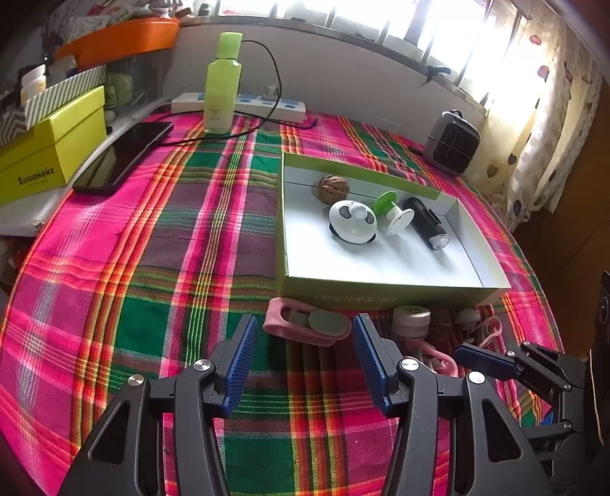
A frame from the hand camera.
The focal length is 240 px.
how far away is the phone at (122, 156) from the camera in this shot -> Roughly 19.6 centimeters
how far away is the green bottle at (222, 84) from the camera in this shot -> Roughly 23.2 centimeters
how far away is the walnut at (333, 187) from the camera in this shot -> Roughly 21.2 centimeters
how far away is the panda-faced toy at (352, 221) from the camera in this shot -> Roughly 19.6 centimeters
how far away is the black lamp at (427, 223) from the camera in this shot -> Roughly 22.8 centimeters
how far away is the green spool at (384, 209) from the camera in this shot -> Roughly 21.7 centimeters
